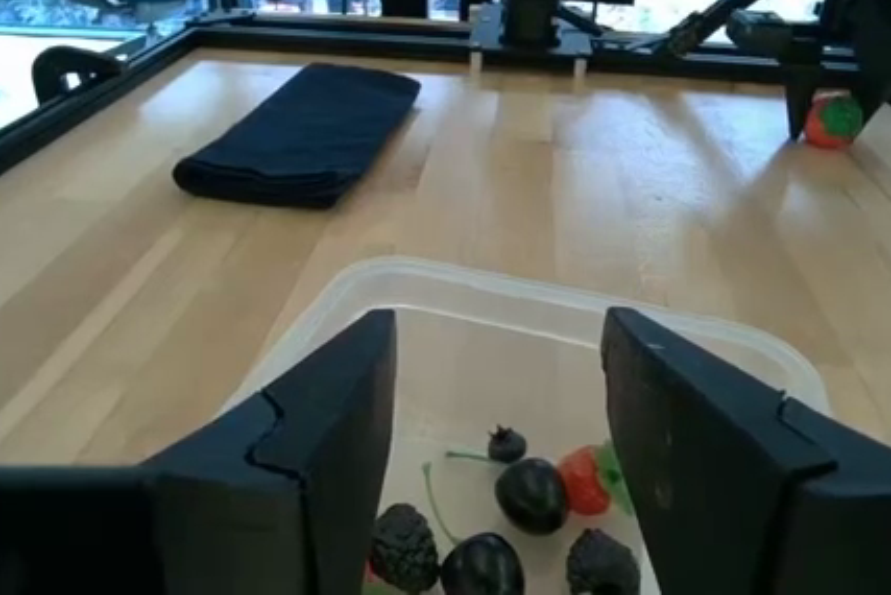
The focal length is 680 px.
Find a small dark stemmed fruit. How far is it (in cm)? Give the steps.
Location: (493, 556)
Endpoints: (443, 563), (520, 563)
Span in the image = 520 − 443 = 77 px
Physical span ≈ 2.5 cm
Distance from the camera = focal length × physical span ÷ span in the image = 680 × 2.5 ÷ 77 = 22.1 cm
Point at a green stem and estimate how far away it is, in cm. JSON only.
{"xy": [451, 539], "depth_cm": 24.1}
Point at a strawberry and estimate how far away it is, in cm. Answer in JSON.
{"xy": [833, 128], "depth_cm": 54.7}
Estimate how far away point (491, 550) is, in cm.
21.7
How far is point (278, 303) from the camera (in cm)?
35.1
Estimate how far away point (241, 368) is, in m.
0.31
